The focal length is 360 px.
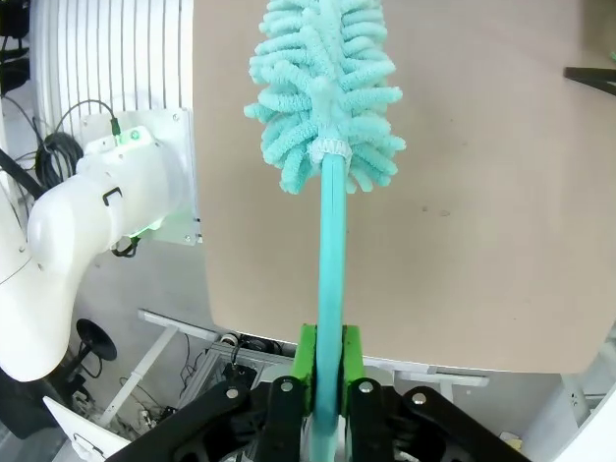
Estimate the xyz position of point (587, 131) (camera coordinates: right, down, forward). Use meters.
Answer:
(0.278, -0.102, 0.271)

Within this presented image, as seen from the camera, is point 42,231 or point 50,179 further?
point 50,179

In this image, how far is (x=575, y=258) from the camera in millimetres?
326

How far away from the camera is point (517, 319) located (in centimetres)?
37.9

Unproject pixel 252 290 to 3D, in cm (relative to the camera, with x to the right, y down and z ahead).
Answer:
(-7.5, 8.0, 47.9)

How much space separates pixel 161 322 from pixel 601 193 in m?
1.664

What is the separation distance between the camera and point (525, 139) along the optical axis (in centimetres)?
29.9

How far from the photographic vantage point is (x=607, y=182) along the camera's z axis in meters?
0.281

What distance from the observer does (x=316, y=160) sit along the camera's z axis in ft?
0.496

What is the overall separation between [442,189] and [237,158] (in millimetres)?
227

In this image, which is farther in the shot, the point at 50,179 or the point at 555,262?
the point at 50,179

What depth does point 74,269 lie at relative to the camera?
0.333 meters

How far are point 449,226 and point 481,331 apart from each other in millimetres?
151

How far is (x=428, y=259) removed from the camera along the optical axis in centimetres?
38.5

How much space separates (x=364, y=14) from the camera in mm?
154

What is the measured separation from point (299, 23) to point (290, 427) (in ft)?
0.558

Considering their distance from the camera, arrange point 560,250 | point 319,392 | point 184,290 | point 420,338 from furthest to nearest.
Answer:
point 184,290 → point 420,338 → point 560,250 → point 319,392
